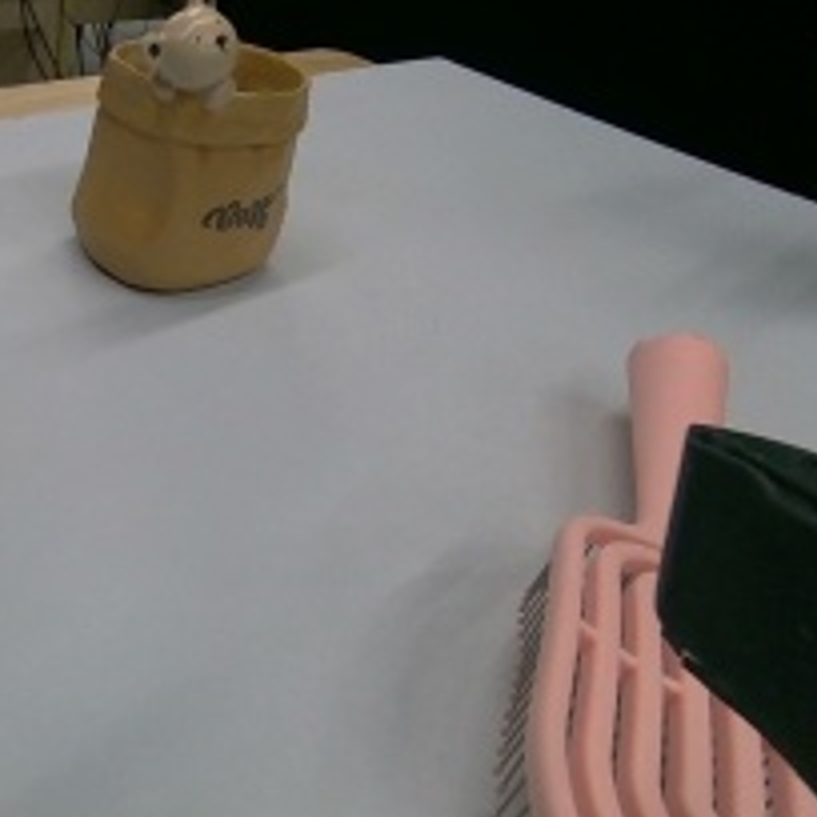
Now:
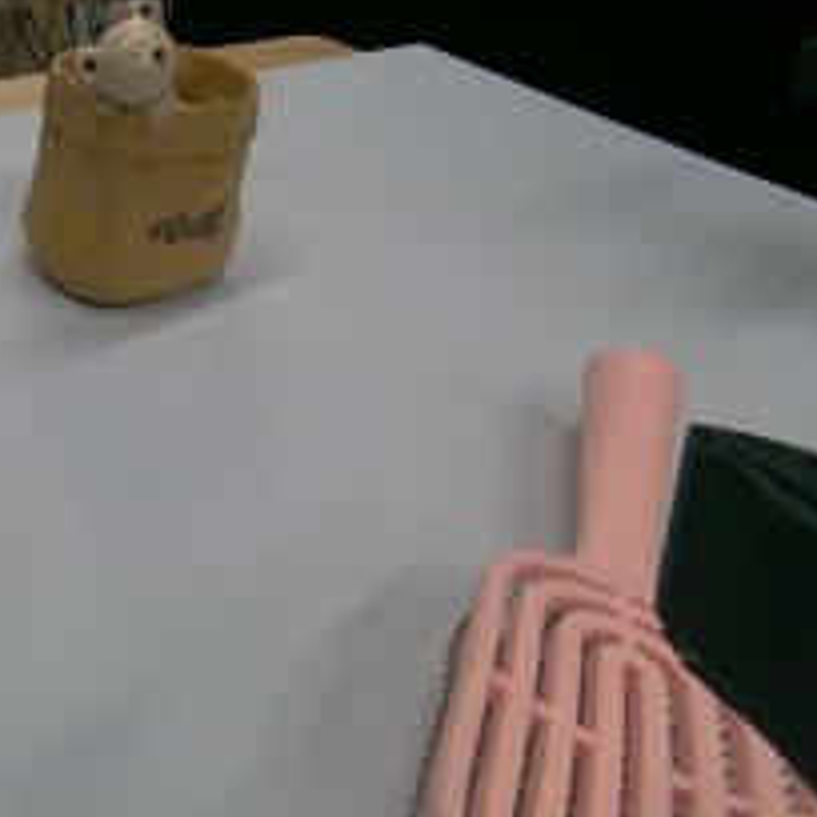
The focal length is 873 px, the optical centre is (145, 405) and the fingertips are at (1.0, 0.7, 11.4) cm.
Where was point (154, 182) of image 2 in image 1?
[209, 168]
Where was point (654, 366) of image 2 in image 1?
[702, 349]
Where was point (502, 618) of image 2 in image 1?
[582, 574]
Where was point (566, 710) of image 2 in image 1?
[651, 661]
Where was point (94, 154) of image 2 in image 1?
[151, 139]
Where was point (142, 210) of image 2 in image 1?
[196, 196]
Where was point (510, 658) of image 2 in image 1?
[594, 610]
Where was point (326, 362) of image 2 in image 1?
[374, 348]
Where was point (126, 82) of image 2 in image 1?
[188, 67]
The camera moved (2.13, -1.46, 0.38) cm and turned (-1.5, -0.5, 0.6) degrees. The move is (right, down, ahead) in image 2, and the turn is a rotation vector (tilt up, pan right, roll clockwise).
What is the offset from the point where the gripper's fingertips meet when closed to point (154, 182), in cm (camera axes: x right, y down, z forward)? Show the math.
Match in image 1: (209, 168)
Lens distortion: small
With the camera's turn undone = (209, 168) rotated by (1.5, 0.5, -0.6) degrees = (215, 142)
Parallax in x = 215 - 154 = 61 px
Pixels from centre = 215 - 145 = 70 px
Depth = (focal length * move right - pixels from centre * move ahead) / parallax = (873 * 2.13 - 70 * 0.38) / 61 = (1859.49 - 26.6) / 61 = 1832.89 / 61 = 30.0 cm
Right of the camera = (x - centre x) * depth / focal length = (154 - 145) * 30.0 / 873 = 0.3 cm
Down from the camera = (y - centre y) * depth / focal length = (182 - 405) * 30.0 / 873 = -7.7 cm
From the fingertips = (right, down, depth) - fingertips = (0.3, -7.7, 30.0) - (1.0, 0.7, 11.4) = (-0.7, -8.4, 18.6) cm
Between the fingers? no
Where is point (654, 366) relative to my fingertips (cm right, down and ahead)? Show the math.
Match in image 1: (702, 349)
Lens distortion: small
With the camera's turn undone = (702, 349) rotated by (1.5, 0.5, -0.6) degrees = (713, 320)
Parallax in x = 713 - 654 = 59 px
Pixels from centre = 713 - 145 = 568 px
Depth = (focal length * move right - pixels from centre * move ahead) / parallax = (873 * 2.13 - 568 * 0.38) / 59 = (1859.49 - 215.84) / 59 = 1643.65 / 59 = 27.9 cm
Right of the camera: about 16.5 cm
Down from the camera: about -1.2 cm
From the fingertips = (right, down, depth) - fingertips = (16.5, -1.2, 27.9) - (1.0, 0.7, 11.4) = (15.5, -1.9, 16.5) cm
Between the fingers? no
